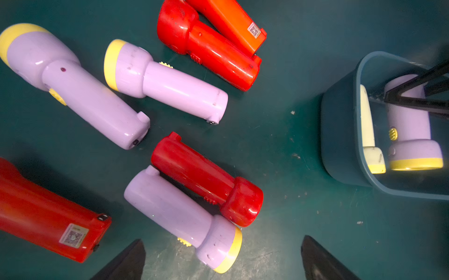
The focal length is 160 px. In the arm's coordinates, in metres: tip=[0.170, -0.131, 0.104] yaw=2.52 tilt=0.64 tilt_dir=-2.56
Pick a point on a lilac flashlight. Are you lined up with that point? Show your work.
Lilac flashlight: at (179, 216)
Where the gripper would land if lowered vertically: (204, 209)
Gap right in the picture ≈ -0.025 m
Gap up in the picture ≈ -0.003 m
Picture right, in the arm's axes = (cos(yaw), sin(yaw)) = (cos(2.52), sin(2.52)) = (-0.813, 0.582)
Picture up, in the arm's axes = (-sin(yaw), cos(yaw)) = (-0.582, -0.813)
Move = gap right * picture right + gap up * picture up = -0.025 * (-0.813, 0.582) + (-0.003) * (-0.582, -0.813) = (0.022, -0.012) m
Target = tip + move = (0.170, -0.131) + (0.022, -0.012) = (0.192, -0.143) m
Length of the move = sqrt(0.022^2 + (-0.012)^2) = 0.025 m
Lined up (within 0.02 m)? 0.025 >= 0.02, so no
